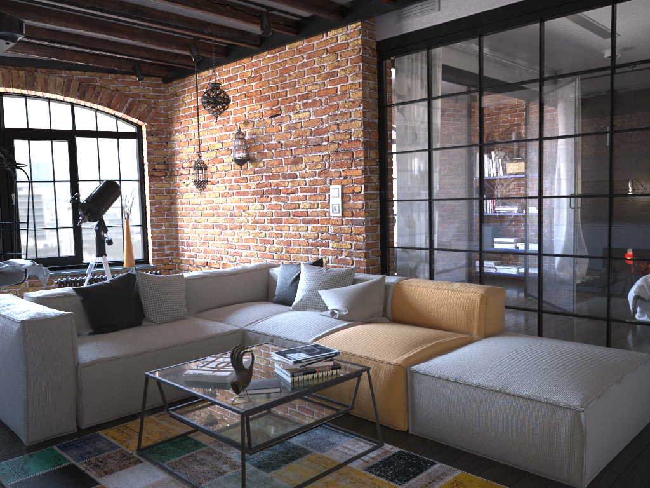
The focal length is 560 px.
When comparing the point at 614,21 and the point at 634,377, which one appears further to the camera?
the point at 614,21

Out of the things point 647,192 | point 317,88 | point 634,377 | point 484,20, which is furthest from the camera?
point 317,88

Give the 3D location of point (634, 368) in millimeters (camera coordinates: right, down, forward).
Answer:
(1518, 591, 2762)

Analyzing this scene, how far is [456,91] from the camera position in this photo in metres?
4.03

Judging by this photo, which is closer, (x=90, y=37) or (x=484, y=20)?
(x=484, y=20)

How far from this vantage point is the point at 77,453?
2741 millimetres

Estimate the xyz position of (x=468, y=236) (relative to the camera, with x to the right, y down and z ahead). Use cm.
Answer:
(104, -8, 405)

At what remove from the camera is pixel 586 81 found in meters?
3.41

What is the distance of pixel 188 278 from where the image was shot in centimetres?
433

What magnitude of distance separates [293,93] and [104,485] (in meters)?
3.52

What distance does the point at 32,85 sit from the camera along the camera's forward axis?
18.9 feet

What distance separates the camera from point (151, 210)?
6422 mm

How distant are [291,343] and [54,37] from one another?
3482 mm

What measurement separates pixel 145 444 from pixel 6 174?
4.36 metres

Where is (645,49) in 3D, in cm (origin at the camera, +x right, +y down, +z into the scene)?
(181, -111, 318)

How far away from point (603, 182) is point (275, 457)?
8.09ft

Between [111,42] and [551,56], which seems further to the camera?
[111,42]

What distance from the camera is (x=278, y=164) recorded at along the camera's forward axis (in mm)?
5134

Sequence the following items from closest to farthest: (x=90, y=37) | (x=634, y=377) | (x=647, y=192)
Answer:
(x=634, y=377) < (x=647, y=192) < (x=90, y=37)

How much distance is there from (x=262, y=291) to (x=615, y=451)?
9.60ft

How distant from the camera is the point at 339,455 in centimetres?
265

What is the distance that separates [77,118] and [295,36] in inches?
1585

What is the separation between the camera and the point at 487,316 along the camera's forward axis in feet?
11.3
